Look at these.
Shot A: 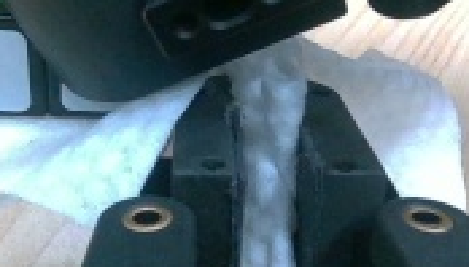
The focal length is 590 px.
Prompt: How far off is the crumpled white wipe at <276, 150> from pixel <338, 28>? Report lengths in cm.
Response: 13.6 centimetres

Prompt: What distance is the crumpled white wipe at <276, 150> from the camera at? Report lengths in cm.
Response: 10.9 centimetres

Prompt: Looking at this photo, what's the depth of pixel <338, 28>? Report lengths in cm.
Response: 23.3 centimetres

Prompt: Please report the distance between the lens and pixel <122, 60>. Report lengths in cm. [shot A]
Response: 6.0 centimetres

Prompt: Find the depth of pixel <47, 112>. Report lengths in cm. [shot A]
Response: 7.6 centimetres

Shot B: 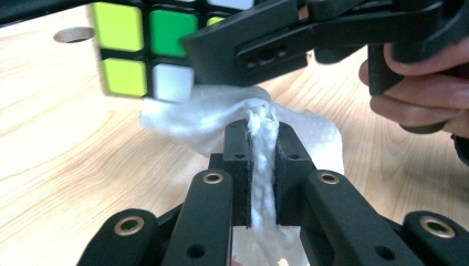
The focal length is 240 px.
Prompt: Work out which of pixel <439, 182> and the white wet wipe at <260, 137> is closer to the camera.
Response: the white wet wipe at <260, 137>

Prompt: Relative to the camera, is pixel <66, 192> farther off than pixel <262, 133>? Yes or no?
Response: yes

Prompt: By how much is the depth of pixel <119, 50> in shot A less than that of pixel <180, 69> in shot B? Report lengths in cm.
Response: 3.1 centimetres

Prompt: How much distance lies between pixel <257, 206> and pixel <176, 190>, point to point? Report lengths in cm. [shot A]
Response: 2.1 centimetres

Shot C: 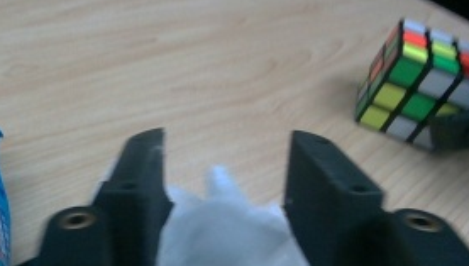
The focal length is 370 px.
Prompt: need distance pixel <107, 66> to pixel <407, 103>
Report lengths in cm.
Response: 19.8 centimetres

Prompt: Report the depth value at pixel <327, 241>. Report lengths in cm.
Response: 8.1 centimetres

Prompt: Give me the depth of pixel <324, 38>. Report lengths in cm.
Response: 35.4 centimetres

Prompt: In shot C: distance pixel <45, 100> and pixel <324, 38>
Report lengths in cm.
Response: 25.2 centimetres

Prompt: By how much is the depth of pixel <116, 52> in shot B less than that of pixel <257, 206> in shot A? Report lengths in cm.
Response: 2.1 centimetres

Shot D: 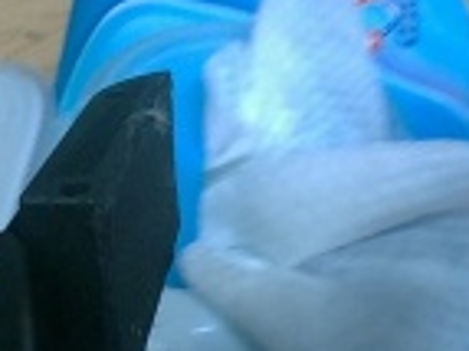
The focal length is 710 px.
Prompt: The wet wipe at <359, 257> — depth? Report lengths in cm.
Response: 14.3 centimetres

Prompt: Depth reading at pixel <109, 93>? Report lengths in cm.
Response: 9.9 centimetres

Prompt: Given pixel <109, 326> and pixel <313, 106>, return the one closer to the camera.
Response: pixel <109, 326>

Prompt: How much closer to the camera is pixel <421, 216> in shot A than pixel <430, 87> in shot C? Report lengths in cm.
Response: 15.2 centimetres

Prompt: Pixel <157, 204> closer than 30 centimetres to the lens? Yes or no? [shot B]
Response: yes

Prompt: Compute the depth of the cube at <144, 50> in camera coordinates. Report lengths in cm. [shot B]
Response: 8.6 centimetres

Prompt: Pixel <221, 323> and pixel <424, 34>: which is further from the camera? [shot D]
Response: pixel <424, 34>

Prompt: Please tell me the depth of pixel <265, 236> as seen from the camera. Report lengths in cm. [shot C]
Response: 16.5 centimetres

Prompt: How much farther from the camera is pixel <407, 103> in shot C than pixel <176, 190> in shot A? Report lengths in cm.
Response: 16.0 centimetres

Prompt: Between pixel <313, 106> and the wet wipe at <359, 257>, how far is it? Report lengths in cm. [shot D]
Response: 3.9 centimetres

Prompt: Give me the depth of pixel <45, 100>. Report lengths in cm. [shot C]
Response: 20.5 centimetres

